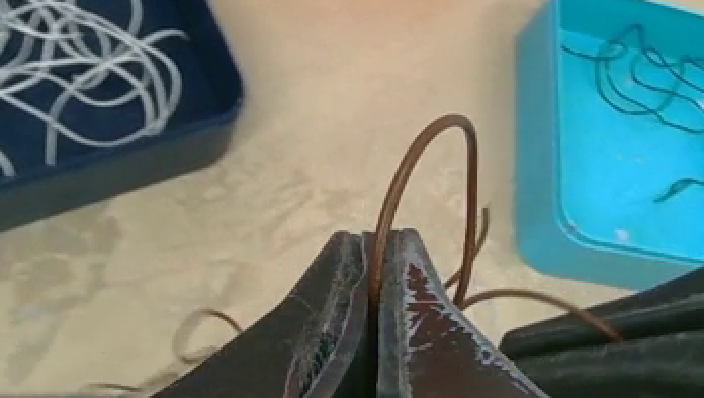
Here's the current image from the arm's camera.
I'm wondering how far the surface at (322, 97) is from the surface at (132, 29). approximately 11.7 cm
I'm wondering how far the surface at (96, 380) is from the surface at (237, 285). approximately 8.3 cm
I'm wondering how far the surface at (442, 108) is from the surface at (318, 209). approximately 11.1 cm
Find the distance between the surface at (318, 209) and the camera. approximately 50.5 cm
